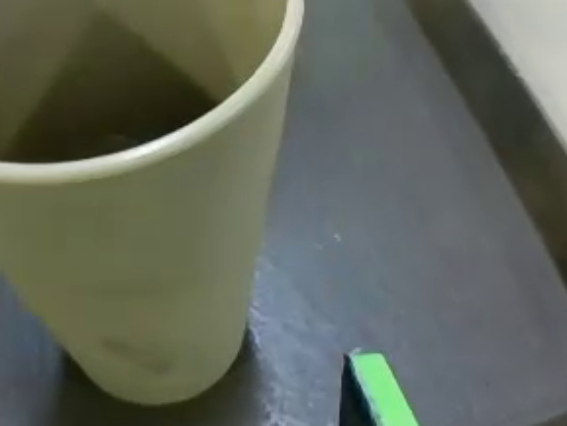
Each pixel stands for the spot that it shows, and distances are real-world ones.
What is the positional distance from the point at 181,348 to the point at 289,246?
4.03 inches

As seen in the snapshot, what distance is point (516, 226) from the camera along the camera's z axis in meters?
0.299

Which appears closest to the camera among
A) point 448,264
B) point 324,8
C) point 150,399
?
point 150,399

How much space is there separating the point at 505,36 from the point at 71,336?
0.954 ft

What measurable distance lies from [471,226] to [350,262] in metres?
0.056

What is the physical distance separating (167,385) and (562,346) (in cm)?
15.6

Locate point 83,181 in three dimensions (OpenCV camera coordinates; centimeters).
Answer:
(-3.1, -0.5, 10.7)

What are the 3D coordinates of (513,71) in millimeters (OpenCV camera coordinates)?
(107, -63, 313)

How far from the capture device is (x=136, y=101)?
213 mm

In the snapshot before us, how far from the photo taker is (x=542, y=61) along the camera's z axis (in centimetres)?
36.4

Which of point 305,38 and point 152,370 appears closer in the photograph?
point 152,370

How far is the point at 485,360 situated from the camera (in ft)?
0.873

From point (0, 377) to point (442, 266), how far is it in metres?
0.179

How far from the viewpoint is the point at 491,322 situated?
275mm

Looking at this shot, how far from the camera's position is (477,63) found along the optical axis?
33.0 centimetres

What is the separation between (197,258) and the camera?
14.8 cm

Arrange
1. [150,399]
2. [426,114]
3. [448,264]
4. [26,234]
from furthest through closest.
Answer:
[426,114], [448,264], [150,399], [26,234]

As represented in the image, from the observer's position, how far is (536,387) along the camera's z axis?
0.261 metres

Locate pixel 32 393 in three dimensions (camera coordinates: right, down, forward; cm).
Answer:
(-9.2, 6.8, 24.8)

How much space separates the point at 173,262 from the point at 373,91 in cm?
21.6

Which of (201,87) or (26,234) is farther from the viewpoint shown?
(201,87)

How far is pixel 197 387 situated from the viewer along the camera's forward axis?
24.1 cm

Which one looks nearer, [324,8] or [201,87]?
[201,87]
